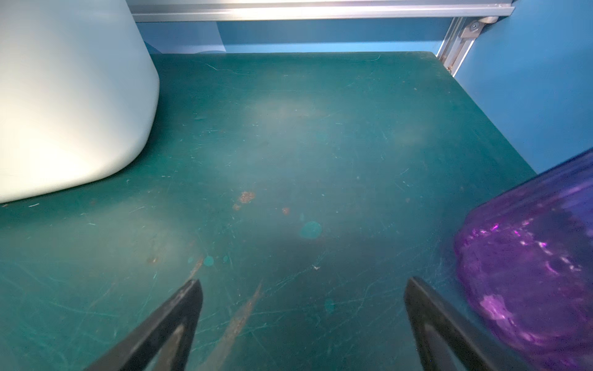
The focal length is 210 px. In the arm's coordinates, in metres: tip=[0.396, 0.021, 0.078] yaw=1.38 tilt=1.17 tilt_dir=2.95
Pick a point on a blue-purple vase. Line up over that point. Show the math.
Blue-purple vase: pixel (528, 272)
Where the gripper would land: (296, 314)
Gap right in the image ≈ 0.116 m
Gap up in the image ≈ 0.008 m
Image right, in the arm's axes = (cos(yaw), sin(yaw)) = (cos(1.38), sin(1.38)) = (0.190, 0.982)
Image up, in the arm's axes = (-sin(yaw), cos(yaw)) = (-0.982, 0.190)
Move = gap right × image right + gap up × image up = 0.116 × (0.190, 0.982) + 0.008 × (-0.982, 0.190) = (0.014, 0.115) m
Target = tip + move = (0.396, 0.021) + (0.014, 0.115) = (0.410, 0.136) m
Distance to move = √(0.014² + 0.115²) = 0.116 m
Already lined up (within 0.02 m)? 0.116 ≥ 0.02, so no
